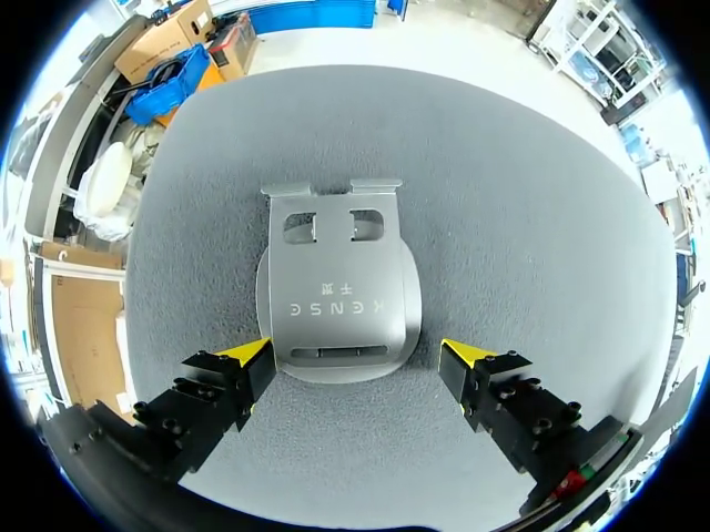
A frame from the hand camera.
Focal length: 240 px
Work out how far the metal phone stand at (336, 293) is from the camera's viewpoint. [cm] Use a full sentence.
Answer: The z-distance from the camera to the metal phone stand at (336, 293) is 9.7 cm.
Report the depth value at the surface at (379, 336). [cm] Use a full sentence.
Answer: Along the camera's viewing axis, the surface at (379, 336) is 9.5 cm out.
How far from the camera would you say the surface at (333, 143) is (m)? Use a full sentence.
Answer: Seen from the camera, the surface at (333, 143) lies at a depth of 0.123 m.
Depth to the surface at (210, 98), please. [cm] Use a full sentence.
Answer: In this image, the depth of the surface at (210, 98) is roughly 12.6 cm.
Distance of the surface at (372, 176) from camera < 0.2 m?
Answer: yep
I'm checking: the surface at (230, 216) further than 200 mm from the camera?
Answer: nope
